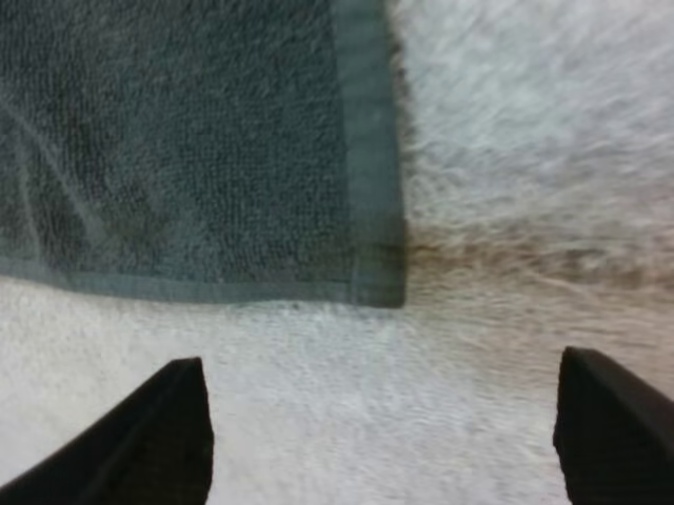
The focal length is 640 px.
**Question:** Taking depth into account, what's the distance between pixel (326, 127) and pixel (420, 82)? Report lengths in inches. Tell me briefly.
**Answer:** Taking depth into account, pixel (326, 127) and pixel (420, 82) are 1.1 inches apart.

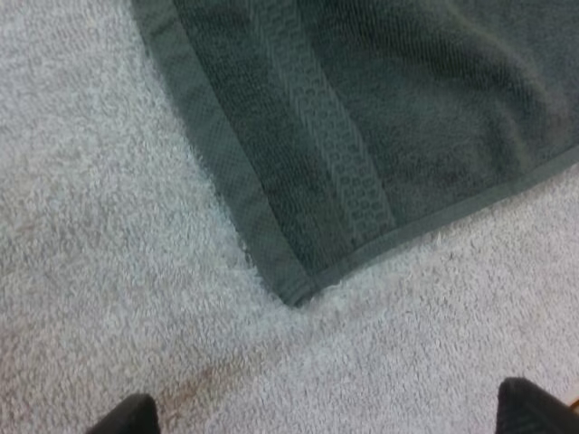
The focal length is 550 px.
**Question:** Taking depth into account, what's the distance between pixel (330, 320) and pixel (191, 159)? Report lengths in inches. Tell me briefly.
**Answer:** Taking depth into account, pixel (330, 320) and pixel (191, 159) are 3.4 inches apart.

